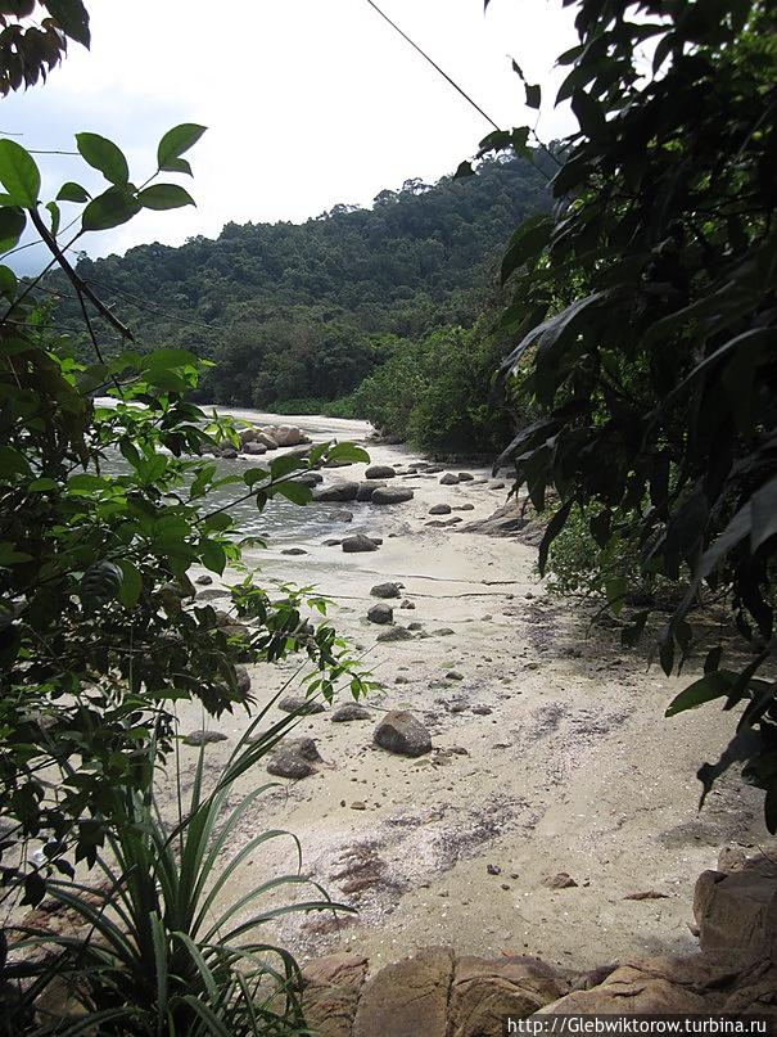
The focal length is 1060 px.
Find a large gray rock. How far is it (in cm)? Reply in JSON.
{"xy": [739, 911], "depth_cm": 489.6}
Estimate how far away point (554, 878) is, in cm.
599.8
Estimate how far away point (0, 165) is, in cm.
328.7
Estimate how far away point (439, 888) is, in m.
6.012
